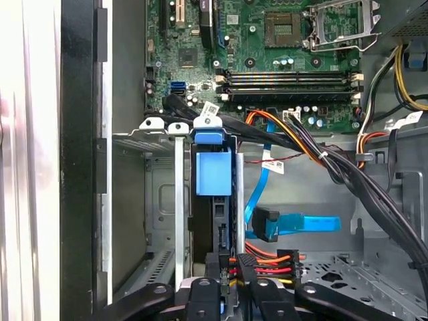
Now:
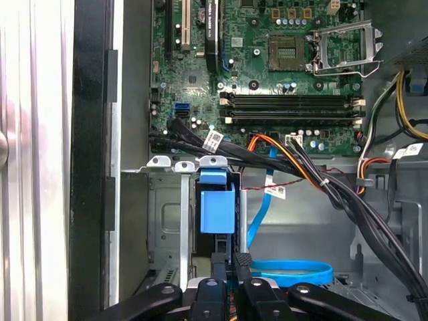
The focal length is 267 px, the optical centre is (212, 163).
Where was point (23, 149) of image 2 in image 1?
[18, 135]
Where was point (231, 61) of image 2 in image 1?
[226, 38]
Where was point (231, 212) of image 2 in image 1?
[228, 173]
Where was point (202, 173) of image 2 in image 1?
[196, 134]
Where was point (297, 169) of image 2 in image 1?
[296, 143]
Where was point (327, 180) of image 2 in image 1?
[326, 153]
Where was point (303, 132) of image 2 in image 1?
[301, 108]
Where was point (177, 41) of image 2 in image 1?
[171, 18]
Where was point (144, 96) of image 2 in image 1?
[138, 74]
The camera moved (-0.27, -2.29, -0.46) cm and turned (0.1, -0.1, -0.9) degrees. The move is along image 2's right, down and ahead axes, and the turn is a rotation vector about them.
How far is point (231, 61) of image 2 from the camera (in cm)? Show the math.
Same point in image 1: (226, 38)
Lens distortion: small
Corrected for the turn = (226, 38) rotated by (-0.1, 0.1, 0.9) degrees = (228, 39)
Parallax in y = 39 - 61 = -22 px
Pixels from centre = 39 - 163 = -124 px
Depth = (focal length × move down - pixels from centre × move ahead) / parallax = (267 × (-2.29) - (-124) × (-0.46)) / (-22) = (-611.43 - 57.04) / (-22) = -668.47 / (-22) = 30.4 cm
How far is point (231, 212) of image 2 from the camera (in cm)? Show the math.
Same point in image 1: (228, 173)
Lens distortion: small
Corrected for the turn = (228, 173) rotated by (-0.1, 0.1, 0.9) degrees = (228, 174)
Parallax in y = 174 - 212 = -38 px
Pixels from centre = 174 - 163 = 11 px
Depth = (focal length × move down - pixels from centre × move ahead) / parallax = (267 × (-2.29) - 11 × (-0.46)) / (-38) = (-611.43 - (-5.06)) / (-38) = -606.37 / (-38) = 16.0 cm
